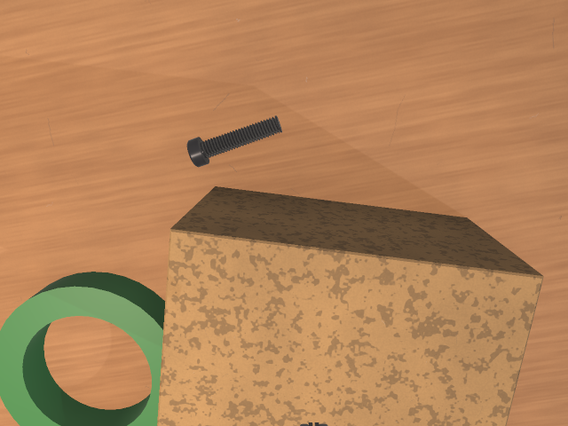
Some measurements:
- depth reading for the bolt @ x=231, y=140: 266 mm
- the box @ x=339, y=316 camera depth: 194 mm
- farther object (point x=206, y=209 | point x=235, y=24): point x=235, y=24
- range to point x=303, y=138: 274 mm
